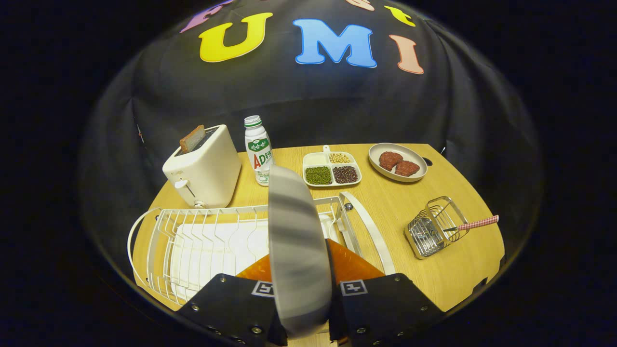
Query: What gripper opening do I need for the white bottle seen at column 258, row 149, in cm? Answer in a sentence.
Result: The breadth of the white bottle seen at column 258, row 149 is about 5 cm.
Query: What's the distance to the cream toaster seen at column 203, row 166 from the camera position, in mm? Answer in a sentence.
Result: From the lens, the cream toaster seen at column 203, row 166 is about 243 mm away.
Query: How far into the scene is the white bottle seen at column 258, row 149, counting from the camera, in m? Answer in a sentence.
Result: From where the picture was taken, the white bottle seen at column 258, row 149 is about 0.31 m away.
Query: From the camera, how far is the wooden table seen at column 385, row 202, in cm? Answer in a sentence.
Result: The z-distance from the camera to the wooden table seen at column 385, row 202 is 33 cm.
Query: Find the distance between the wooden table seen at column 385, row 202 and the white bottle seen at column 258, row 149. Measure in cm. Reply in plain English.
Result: Straight-line distance, the wooden table seen at column 385, row 202 to the white bottle seen at column 258, row 149: 31 cm.
